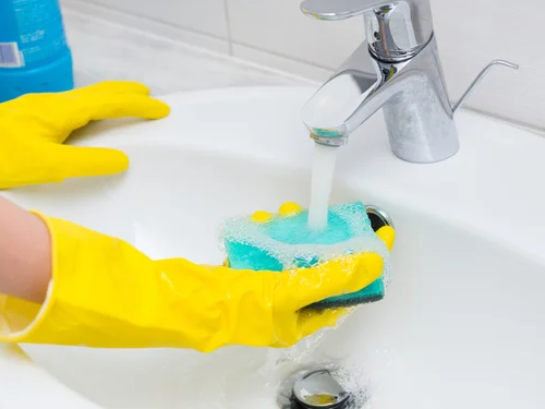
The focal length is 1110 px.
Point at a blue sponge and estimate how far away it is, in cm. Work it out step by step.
Location: (304, 245)
Opposite edges: (221, 237), (387, 254)
Size in the image = sqrt((387 - 221)^2 + (254 - 237)^2) = 167 px
Actual size ≈ 10.4 cm
Depth = focal length * actual size / size in the image = 1110 * 10.4 / 167 = 69.1 cm
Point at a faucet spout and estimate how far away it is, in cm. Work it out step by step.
Location: (346, 99)
Opposite edges: (315, 141), (374, 61)
Size in the image = sqrt((374 - 315)^2 + (141 - 61)^2) = 99 px
Actual size ≈ 6.0 cm
Depth = focal length * actual size / size in the image = 1110 * 6.0 / 99 = 67.3 cm
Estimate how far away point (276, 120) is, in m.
0.806
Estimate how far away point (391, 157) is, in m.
0.760
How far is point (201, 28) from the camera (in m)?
0.926
